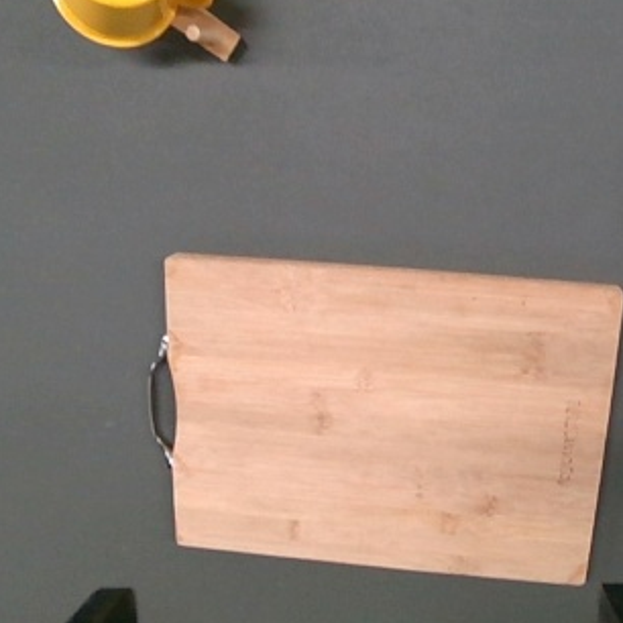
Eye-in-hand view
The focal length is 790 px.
Measured side to side, is the wooden cutting board larger than 5.2 in?
Answer:
Yes
How far away from the viewer does the wooden cutting board sit (inches)? A rough figure will do.
Answer:
23
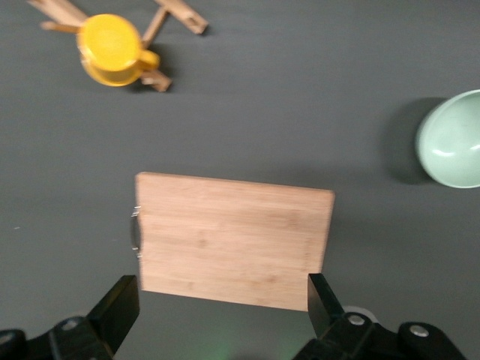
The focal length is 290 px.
How far away from the viewer does the wooden cutting board sit (inches)? A rough figure will do.
Answer:
20
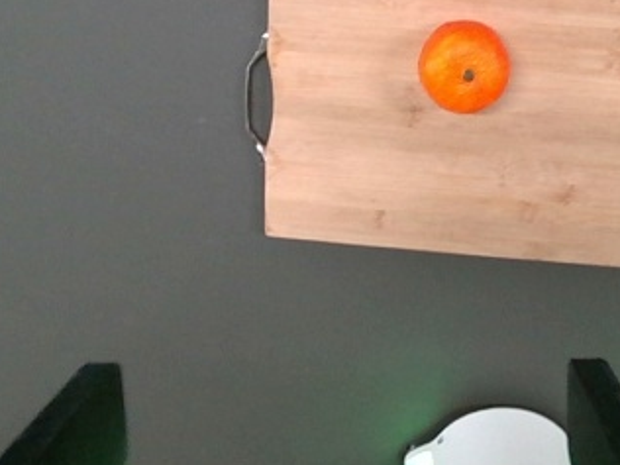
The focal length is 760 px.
How far away from the viewer does the orange sit (inches)? A rough figure will do.
Answer:
21
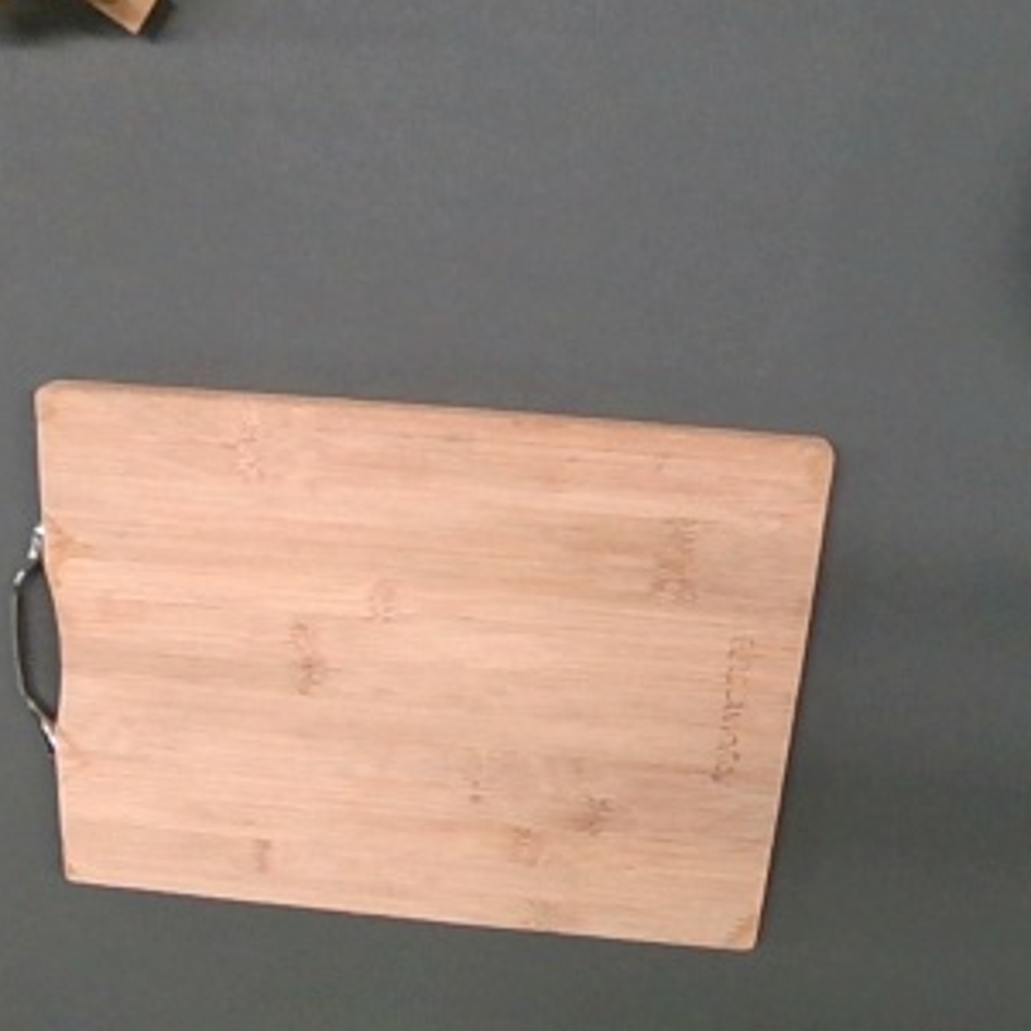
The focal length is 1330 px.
How far away from the viewer does the wooden cutting board sit (inches)? A rough figure will do.
Answer:
23
